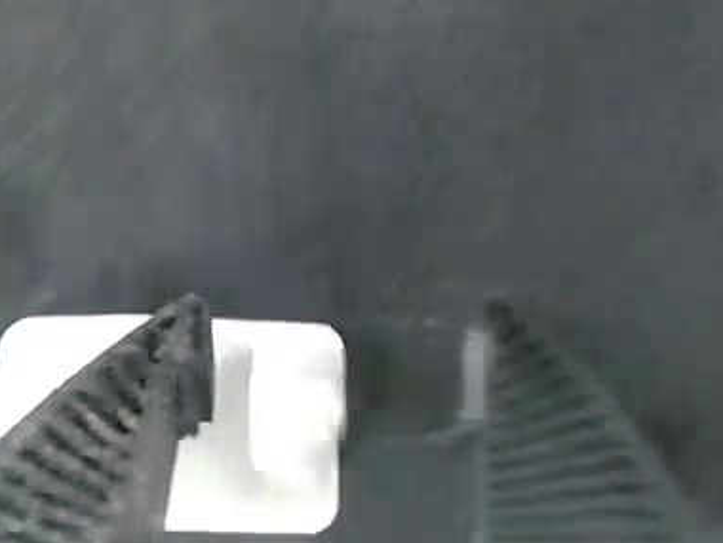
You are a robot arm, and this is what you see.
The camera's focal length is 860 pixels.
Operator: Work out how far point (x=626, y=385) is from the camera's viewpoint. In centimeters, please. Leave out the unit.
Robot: 15.4
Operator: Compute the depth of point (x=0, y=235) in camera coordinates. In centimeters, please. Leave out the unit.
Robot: 13.4
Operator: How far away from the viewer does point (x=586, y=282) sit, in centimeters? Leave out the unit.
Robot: 15.1
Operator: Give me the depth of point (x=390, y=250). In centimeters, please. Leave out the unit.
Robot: 14.5
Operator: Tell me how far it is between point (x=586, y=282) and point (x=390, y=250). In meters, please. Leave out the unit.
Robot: 0.034
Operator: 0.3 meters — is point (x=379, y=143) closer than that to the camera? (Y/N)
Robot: Y
